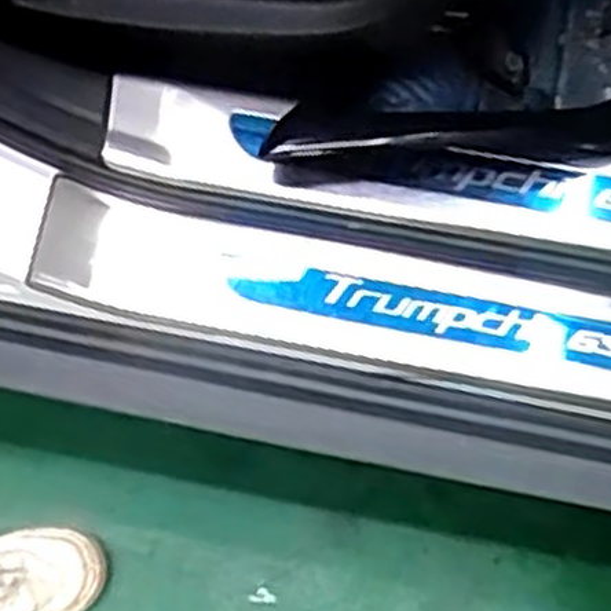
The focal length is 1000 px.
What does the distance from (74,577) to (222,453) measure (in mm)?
194

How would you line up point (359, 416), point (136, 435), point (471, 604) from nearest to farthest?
point (359, 416), point (471, 604), point (136, 435)

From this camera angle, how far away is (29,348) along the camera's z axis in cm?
78.3

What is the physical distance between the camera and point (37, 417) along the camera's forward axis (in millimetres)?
1121

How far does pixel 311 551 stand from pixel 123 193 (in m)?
0.49

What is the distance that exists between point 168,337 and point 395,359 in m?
0.17

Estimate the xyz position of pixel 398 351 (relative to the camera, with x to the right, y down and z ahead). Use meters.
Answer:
(0.064, 0.032, 0.686)

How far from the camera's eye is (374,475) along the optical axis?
103.9 centimetres

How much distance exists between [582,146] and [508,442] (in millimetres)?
221

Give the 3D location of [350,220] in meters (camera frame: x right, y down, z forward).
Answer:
(0.030, -0.057, 0.673)

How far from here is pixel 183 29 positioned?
2.273 ft

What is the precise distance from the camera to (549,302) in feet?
2.25

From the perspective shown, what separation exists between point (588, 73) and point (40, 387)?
19.40 inches

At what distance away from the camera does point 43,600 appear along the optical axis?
3.172 ft

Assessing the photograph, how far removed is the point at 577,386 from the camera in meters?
0.67

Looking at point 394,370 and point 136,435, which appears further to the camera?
point 136,435

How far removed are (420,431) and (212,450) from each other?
1.274 ft

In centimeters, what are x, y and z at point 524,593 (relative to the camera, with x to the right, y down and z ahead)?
(21.9, 28.8, 99.8)

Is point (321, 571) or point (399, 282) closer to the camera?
point (399, 282)

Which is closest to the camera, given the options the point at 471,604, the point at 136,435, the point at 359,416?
the point at 359,416

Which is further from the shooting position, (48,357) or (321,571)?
(321,571)

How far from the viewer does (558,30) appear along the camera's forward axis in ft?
2.61

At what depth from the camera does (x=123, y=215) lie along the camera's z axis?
0.71m
